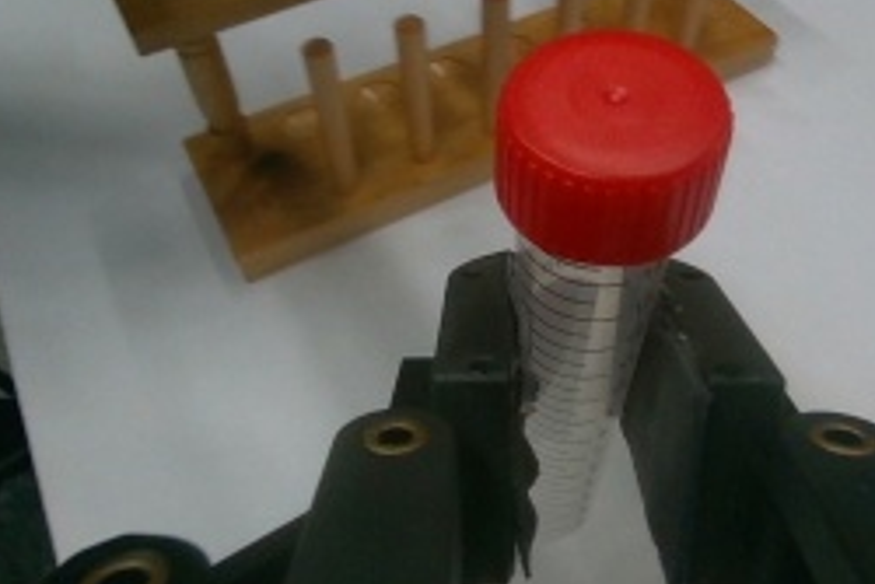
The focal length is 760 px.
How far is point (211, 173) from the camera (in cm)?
27.6
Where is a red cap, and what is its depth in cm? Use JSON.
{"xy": [617, 110], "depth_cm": 6.4}
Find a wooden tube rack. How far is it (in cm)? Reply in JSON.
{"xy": [316, 166], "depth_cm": 27.9}
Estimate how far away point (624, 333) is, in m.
0.08
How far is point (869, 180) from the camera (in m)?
0.29
